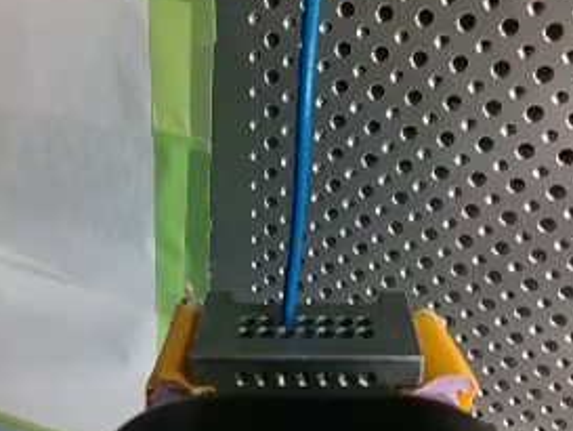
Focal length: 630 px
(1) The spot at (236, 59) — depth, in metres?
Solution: 0.361 m
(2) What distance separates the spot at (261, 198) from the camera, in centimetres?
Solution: 40.0 cm
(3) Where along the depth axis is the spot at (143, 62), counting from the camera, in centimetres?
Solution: 38.3 cm
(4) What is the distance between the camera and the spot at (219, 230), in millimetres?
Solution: 424 mm
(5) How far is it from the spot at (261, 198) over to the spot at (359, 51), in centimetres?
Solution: 11.4 cm
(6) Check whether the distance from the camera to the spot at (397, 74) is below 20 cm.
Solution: nope
